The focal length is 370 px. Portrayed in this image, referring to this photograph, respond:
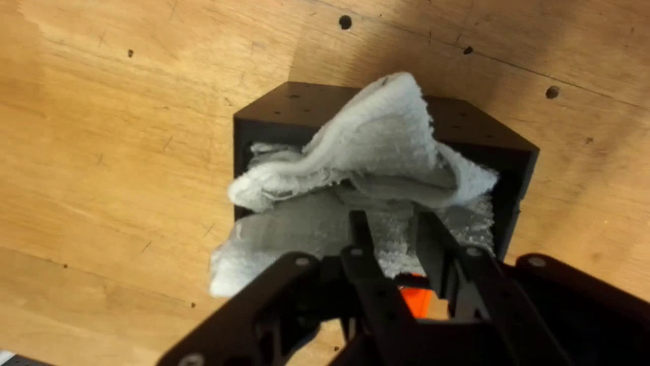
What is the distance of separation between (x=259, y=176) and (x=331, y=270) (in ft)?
0.182

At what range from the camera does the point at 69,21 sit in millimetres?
287

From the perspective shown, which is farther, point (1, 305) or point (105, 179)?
point (1, 305)

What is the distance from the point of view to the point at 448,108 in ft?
0.799

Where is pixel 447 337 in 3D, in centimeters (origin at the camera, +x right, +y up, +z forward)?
(2.9, -3.7, 9.0)

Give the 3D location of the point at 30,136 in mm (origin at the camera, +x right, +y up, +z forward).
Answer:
(-260, 43, 327)

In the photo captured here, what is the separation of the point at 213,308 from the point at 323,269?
0.969ft

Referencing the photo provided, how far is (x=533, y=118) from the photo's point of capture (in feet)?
0.921

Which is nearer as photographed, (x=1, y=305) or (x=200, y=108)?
(x=200, y=108)

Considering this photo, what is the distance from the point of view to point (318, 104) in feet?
0.673

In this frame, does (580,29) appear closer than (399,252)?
No

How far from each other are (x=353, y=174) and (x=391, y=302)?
82 millimetres

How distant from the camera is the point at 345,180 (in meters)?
0.185

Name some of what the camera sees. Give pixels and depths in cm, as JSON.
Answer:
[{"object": "white towel", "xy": [386, 136], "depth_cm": 13.8}, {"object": "black basket", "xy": [284, 103], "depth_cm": 19.9}]

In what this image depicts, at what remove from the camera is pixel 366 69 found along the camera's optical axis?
0.915 feet

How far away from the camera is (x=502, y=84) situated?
0.898ft

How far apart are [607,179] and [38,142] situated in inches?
18.73

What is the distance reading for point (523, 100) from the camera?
0.908ft
